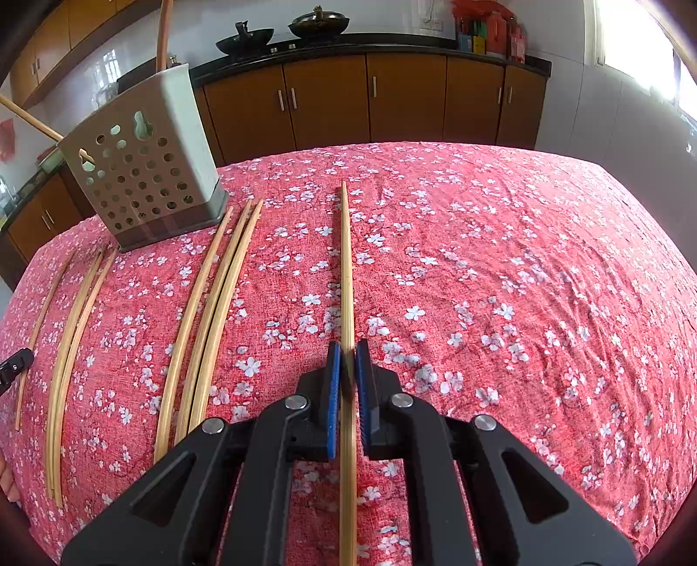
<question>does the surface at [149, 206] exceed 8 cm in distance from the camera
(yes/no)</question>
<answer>Yes.</answer>
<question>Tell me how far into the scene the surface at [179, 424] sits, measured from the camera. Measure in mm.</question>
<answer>104 mm.</answer>
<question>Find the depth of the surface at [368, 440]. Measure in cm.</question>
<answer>6 cm.</answer>
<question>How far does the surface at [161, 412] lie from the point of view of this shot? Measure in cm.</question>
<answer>11 cm.</answer>
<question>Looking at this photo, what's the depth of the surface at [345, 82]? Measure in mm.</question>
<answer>1007 mm.</answer>
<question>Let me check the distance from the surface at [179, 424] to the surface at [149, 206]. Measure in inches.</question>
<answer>7 in.</answer>
